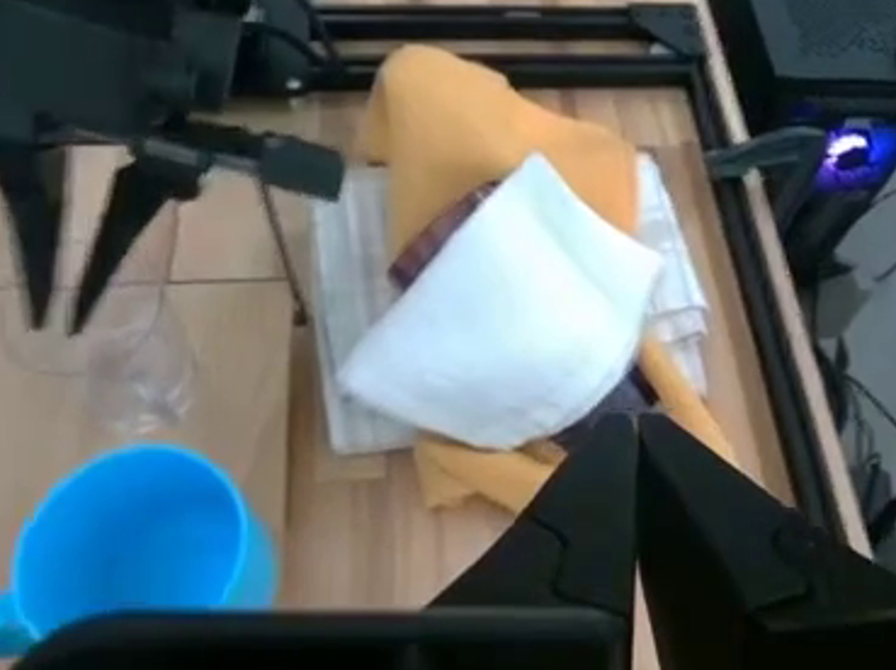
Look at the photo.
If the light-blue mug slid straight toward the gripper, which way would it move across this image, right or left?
right

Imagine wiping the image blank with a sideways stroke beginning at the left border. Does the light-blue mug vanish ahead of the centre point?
yes

